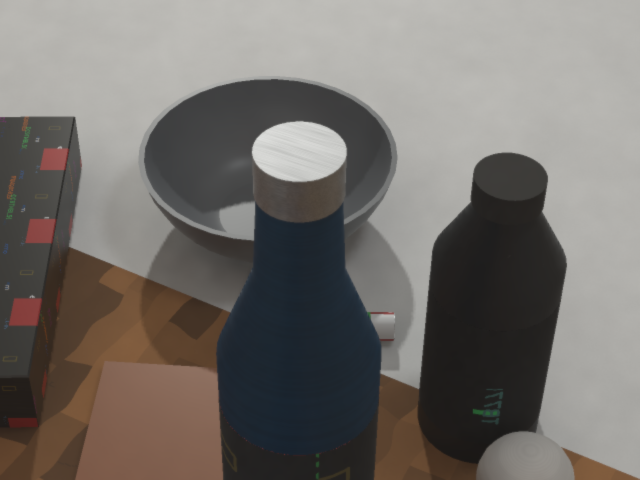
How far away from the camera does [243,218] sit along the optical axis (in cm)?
75.3

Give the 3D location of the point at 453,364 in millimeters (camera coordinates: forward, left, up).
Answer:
(599, -58, -54)

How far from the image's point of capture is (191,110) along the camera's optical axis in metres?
0.764

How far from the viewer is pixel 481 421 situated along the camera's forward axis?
0.616 metres

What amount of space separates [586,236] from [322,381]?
316 mm

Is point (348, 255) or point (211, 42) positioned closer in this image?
point (348, 255)

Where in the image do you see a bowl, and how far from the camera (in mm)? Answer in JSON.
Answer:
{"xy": [217, 155], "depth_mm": 775}

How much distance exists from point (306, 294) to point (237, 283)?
26.5 centimetres

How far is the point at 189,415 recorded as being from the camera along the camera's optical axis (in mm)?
648

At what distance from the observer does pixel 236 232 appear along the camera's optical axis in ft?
2.442

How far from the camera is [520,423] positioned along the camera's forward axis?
2.045 ft

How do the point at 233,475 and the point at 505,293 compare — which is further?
the point at 505,293

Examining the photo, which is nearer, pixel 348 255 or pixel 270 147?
pixel 270 147

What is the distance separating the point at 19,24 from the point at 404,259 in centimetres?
32.3

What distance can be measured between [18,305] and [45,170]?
10.0 cm

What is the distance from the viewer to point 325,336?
46.9 centimetres

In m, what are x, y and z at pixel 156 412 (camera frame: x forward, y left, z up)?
(0.649, 0.077, -0.081)

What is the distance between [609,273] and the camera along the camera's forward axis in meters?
0.730
